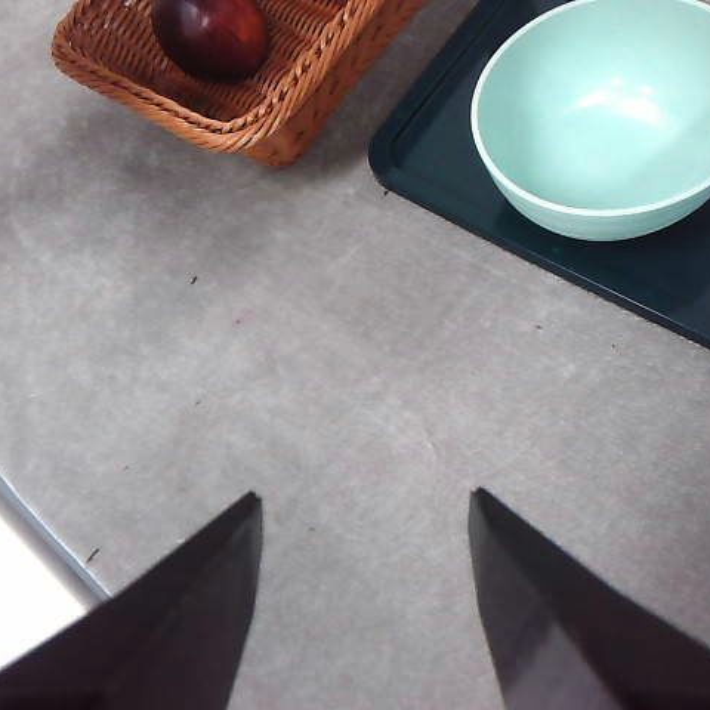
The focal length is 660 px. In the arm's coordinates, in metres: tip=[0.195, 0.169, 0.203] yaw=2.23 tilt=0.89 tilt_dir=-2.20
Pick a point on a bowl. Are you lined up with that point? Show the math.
Bowl: at (621, 111)
Going straight down, the gripper lands at: (504, 614)
Offset right in the image ≈ 0.084 m
Offset up in the image ≈ 0.237 m
Image right, in the arm's axes = (cos(yaw), sin(yaw)) = (cos(2.23), sin(2.23)) = (-0.612, 0.790)
Image up, in the arm's axes = (-sin(yaw), cos(yaw)) = (-0.790, -0.612)
Move = offset right × image right + offset up × image up = 0.084 × (-0.612, 0.790) + 0.237 × (-0.790, -0.612) = (-0.239, -0.079) m
Goal = tip + move = (0.195, 0.169) + (-0.239, -0.079) = (-0.044, 0.090) m
Length of the move = √((-0.239)² + (-0.079)²) = 0.252 m
Lined up (within 0.02 m)? 0.252 ≥ 0.02, so no
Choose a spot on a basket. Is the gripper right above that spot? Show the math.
Basket: at (265, 102)
Going straight down, the gripper lands at: (504, 614)
Offset right in the image ≈ -0.087 m
Offset up in the image ≈ 0.238 m
Image right, in the arm's axes = (cos(yaw), sin(yaw)) = (cos(2.23), sin(2.23)) = (-0.612, 0.790)
Image up, in the arm's axes = (-sin(yaw), cos(yaw)) = (-0.790, -0.612)
Move = offset right × image right + offset up × image up = -0.087 × (-0.612, 0.790) + 0.238 × (-0.790, -0.612) = (-0.135, -0.214) m
Goal = tip + move = (0.195, 0.169) + (-0.135, -0.214) = (0.060, -0.045) m
Length of the move = √((-0.135)² + (-0.214)²) = 0.253 m
Lined up (within 0.02 m)? 0.253 ≥ 0.02, so no
